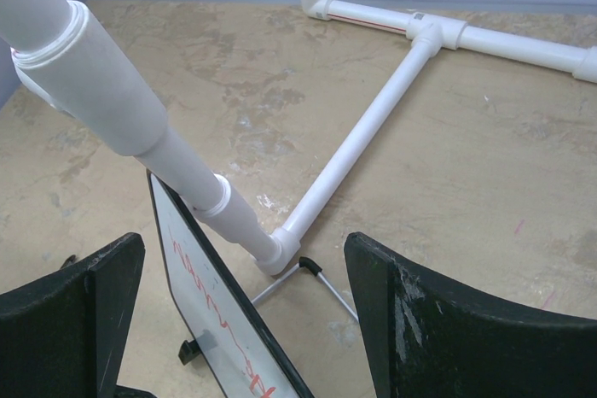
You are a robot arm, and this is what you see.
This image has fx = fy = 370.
### sideways offset the whiteboard located at (252, 368) vs gripper
right by 0.5 cm

### Distance of the whiteboard located at (252, 368) from the lens?
21.7 cm

